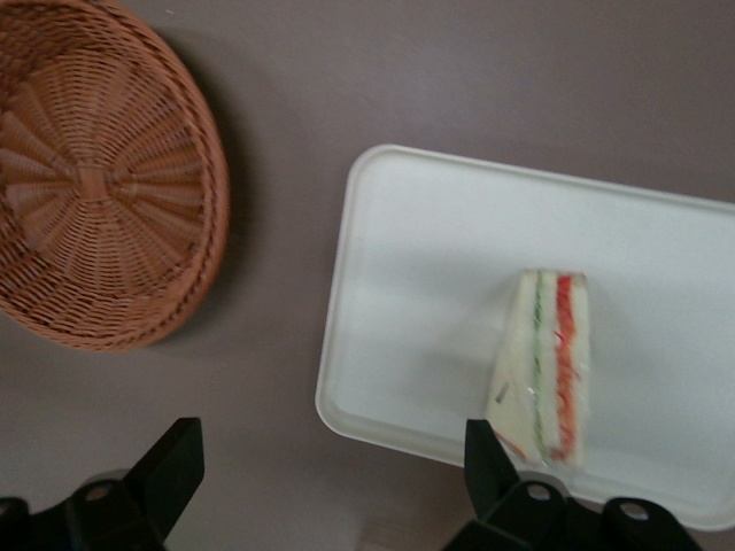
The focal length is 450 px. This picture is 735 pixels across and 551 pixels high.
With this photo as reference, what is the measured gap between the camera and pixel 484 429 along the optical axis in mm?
135

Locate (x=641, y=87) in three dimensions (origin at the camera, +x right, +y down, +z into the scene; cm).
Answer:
(19.4, -13.9, 31.6)

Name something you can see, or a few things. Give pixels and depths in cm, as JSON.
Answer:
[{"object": "tray", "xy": [414, 254], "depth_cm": 37.6}, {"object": "basket", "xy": [99, 185], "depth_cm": 40.2}, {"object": "sandwich", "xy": [542, 365], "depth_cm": 37.0}]

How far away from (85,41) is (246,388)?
0.331 metres

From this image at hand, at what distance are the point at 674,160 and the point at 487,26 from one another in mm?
168

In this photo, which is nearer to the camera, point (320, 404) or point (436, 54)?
point (436, 54)

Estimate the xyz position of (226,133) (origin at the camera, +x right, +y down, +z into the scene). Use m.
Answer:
(-0.124, -0.127, 0.381)

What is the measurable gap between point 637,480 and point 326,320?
307mm

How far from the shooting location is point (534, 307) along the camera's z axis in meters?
0.365

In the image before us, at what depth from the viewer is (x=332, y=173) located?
1.224 ft

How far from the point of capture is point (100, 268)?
0.424 metres

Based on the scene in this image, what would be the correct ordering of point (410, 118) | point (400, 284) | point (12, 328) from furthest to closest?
point (12, 328) > point (400, 284) > point (410, 118)

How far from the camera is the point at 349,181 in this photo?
1.192 ft

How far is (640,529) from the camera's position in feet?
0.294

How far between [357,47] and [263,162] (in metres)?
0.120

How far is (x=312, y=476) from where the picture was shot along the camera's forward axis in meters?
0.453

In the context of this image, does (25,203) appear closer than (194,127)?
No

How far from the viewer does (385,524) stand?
45.0cm
